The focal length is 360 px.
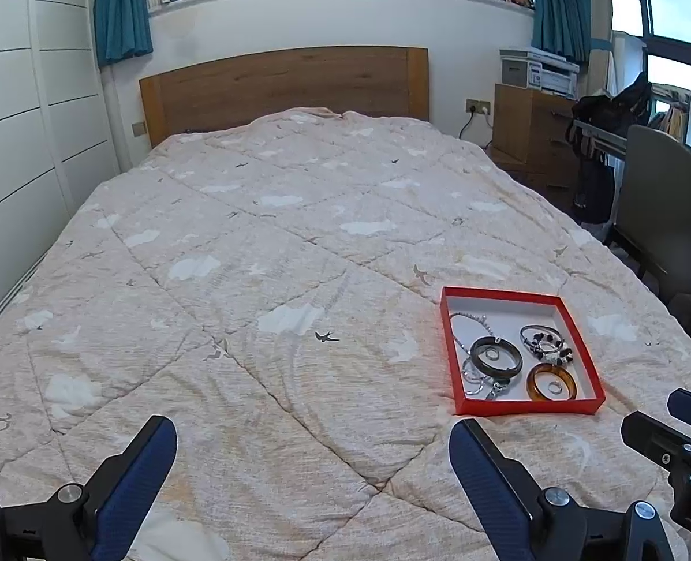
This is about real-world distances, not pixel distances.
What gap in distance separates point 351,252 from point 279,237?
161mm

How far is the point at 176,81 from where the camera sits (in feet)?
5.058

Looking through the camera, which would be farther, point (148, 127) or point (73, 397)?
point (148, 127)

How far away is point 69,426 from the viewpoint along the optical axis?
0.328m

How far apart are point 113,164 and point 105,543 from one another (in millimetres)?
2222

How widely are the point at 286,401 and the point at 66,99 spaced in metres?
1.767

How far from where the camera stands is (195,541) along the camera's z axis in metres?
0.244

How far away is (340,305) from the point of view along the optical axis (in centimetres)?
52.7

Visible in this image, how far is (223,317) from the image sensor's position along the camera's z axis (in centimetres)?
50.6

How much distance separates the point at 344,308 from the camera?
518 mm

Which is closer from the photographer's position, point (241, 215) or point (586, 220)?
point (241, 215)

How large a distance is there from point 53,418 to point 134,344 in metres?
0.168

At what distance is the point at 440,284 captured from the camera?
0.571m

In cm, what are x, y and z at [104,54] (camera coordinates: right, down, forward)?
(-123.6, -128.6, 129.9)

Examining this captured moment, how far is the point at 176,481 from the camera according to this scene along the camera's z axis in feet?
0.969

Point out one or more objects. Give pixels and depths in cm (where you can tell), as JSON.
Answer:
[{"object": "amber bangle", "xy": [551, 382]}, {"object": "dark bangle", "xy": [495, 356]}, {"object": "red tray", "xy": [525, 407], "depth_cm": 34.4}, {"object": "beaded bracelet", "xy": [544, 343]}, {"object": "wooden headboard", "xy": [287, 85], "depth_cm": 165.3}, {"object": "quilted beige bed", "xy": [246, 275], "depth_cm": 59.9}]

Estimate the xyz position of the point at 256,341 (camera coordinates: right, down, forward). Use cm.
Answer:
(-12.0, 8.2, 46.6)

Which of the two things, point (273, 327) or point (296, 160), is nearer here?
point (273, 327)
